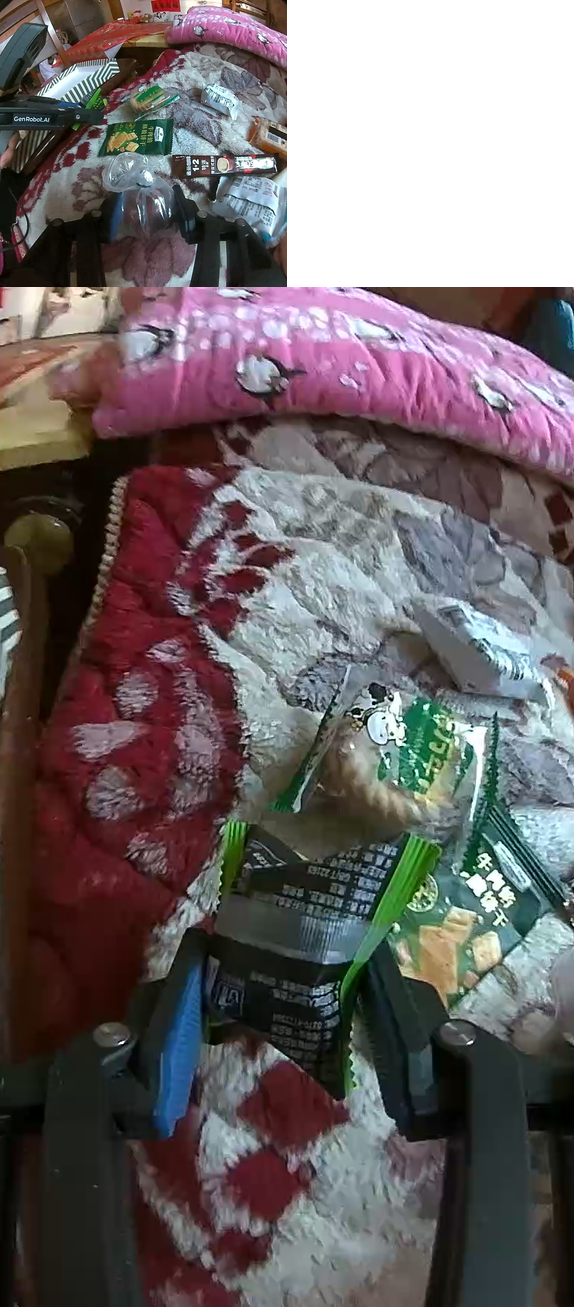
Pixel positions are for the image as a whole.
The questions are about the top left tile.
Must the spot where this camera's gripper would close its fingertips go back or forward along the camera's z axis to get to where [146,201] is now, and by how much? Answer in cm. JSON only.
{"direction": "back", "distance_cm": 3.1}

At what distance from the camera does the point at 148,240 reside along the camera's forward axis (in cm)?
10.8

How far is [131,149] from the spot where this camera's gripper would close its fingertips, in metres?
0.05

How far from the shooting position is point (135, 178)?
4.11 inches

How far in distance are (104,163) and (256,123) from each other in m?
0.25

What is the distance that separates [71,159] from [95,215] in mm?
145

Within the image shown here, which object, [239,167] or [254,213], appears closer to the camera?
[254,213]

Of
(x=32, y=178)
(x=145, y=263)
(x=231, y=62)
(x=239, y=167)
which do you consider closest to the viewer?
(x=145, y=263)

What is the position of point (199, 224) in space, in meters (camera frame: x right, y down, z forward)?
(0.033, 0.048, 0.065)

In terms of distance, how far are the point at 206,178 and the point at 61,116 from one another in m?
0.16

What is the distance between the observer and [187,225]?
0.217 feet

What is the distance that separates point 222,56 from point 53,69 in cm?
197.5

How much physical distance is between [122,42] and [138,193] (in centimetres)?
66.8

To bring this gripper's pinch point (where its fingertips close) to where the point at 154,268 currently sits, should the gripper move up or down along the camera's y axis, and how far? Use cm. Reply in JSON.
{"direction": "down", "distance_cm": 7.9}

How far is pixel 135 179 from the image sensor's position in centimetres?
10.4

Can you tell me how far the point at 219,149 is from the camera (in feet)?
0.49

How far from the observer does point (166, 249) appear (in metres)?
0.10

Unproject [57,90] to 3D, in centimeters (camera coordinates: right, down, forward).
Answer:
(-27.4, -17.2, 34.8)

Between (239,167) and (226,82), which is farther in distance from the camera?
(226,82)

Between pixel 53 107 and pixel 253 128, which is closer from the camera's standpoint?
pixel 53 107

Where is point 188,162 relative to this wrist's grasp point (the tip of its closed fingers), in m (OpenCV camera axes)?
(0.043, -0.025, 0.013)

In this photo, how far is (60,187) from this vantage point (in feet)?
0.53

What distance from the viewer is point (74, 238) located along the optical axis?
0.06 m

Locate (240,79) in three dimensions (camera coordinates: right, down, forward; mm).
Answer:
(218, -152, 226)

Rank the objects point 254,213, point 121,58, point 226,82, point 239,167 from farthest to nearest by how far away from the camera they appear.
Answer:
point 121,58 > point 226,82 > point 239,167 > point 254,213

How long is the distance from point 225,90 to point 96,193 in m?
0.25

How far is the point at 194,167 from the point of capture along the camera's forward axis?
136 mm
